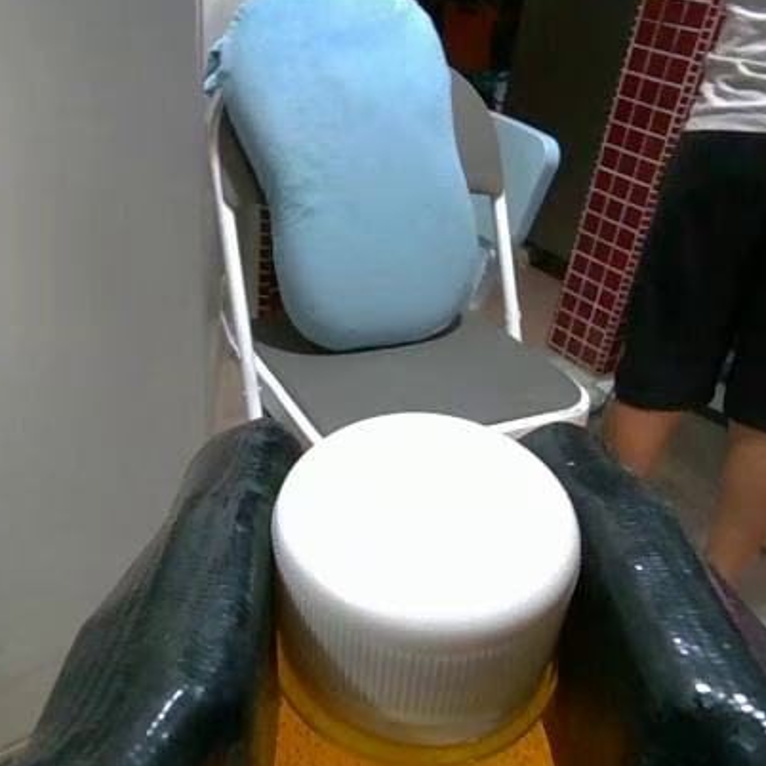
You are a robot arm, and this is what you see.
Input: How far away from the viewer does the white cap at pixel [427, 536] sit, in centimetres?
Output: 6.8 cm
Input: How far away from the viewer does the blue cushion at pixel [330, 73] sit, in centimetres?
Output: 91.5 cm
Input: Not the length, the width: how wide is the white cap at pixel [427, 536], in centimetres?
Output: 2.6 cm
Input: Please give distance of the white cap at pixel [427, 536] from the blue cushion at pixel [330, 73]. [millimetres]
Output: 944 mm
